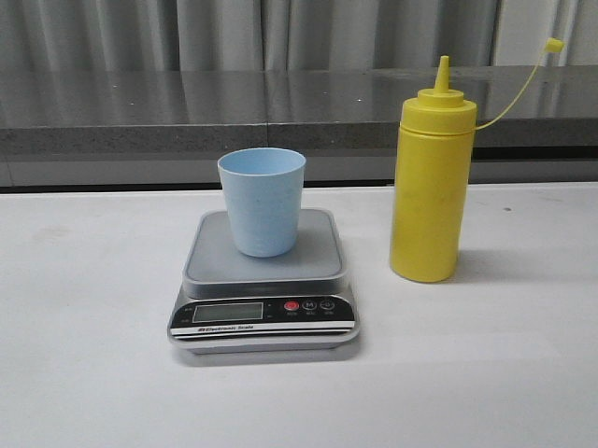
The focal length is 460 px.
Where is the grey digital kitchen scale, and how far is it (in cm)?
(232, 301), 37.7 cm
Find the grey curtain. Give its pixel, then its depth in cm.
(36, 35), 126.4 cm
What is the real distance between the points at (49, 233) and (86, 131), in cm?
16.1
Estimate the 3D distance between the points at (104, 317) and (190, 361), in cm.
10.2
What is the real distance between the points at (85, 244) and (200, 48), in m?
0.827
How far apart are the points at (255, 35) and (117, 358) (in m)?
1.004
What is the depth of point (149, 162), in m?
0.660
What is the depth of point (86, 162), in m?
0.663
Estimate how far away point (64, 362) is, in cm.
34.4
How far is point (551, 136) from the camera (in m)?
0.632
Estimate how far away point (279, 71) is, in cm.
120.0
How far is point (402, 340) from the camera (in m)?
0.362
